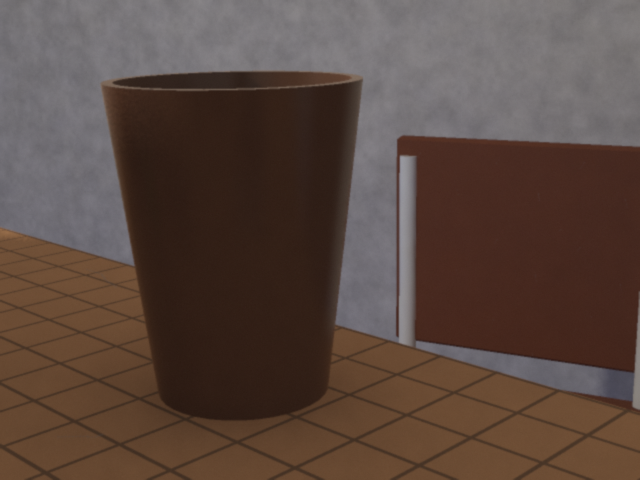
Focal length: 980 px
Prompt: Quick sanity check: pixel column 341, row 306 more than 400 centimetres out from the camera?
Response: no

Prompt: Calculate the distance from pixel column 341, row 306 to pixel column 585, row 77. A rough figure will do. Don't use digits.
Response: eighty-three centimetres

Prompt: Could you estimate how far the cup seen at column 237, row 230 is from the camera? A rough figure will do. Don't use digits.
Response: twenty-four centimetres

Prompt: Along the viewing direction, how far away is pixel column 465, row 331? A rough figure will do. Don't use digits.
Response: one hundred fifty-eight centimetres

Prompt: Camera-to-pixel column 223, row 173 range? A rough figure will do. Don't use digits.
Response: twenty-three centimetres

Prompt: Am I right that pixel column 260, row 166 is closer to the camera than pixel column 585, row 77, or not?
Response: yes

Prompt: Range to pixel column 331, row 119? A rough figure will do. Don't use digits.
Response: twenty-four centimetres

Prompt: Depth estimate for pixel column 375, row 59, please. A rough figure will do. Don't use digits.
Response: two hundred thirty-one centimetres

